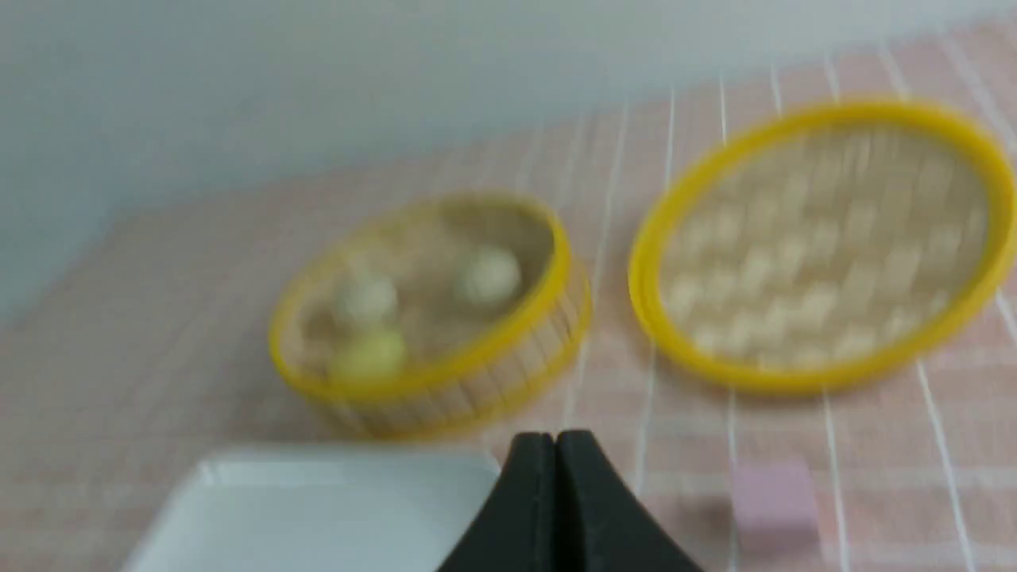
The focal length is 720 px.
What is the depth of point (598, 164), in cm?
65.9
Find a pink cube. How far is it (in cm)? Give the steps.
Pixel: (771, 487)
Endpoints: (733, 508), (816, 504)
Span in pixels = √((816 - 733)² + (508 - 504)²) = 83 px
Real span ≈ 3.4 cm
Depth = focal length × real span / span in pixels = 720 × 3.4 / 83 = 29.5 cm
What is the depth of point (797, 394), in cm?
39.1
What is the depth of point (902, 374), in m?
0.379
